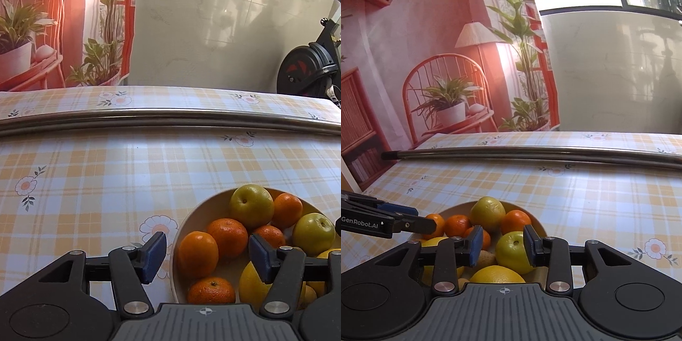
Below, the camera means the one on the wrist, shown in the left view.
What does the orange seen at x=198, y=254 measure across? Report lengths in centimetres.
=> It measures about 3.3 centimetres.
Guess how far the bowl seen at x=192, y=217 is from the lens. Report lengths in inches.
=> Approximately 8.5 inches.
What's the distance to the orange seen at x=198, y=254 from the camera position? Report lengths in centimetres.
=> That's 17.9 centimetres.
